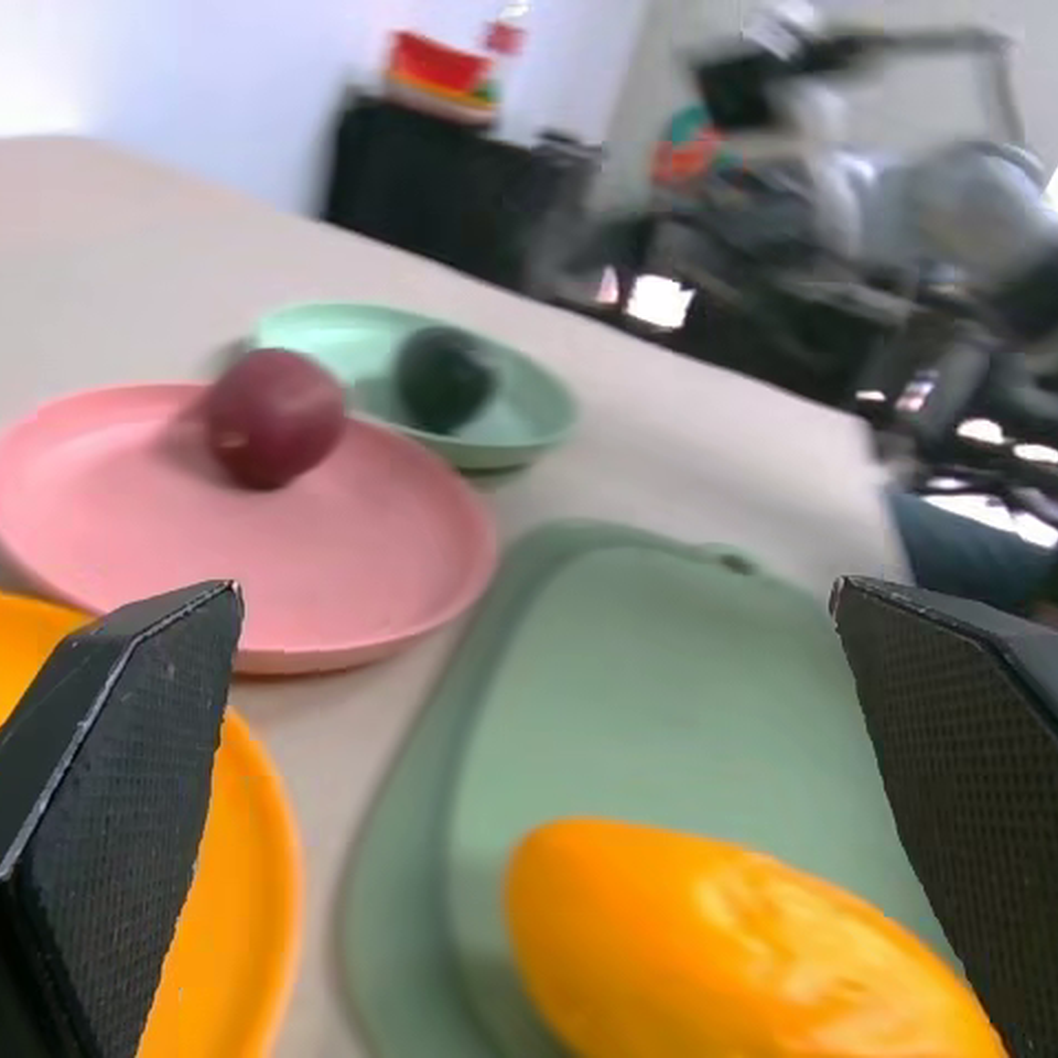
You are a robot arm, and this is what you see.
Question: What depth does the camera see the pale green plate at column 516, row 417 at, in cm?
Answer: 51.3 cm

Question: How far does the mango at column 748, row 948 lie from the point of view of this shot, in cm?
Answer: 17.0 cm

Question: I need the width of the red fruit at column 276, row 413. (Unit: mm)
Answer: 64 mm

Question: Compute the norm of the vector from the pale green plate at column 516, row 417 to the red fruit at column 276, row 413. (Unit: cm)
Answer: 18.5 cm

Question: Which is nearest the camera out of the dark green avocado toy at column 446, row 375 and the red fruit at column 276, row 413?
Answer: the red fruit

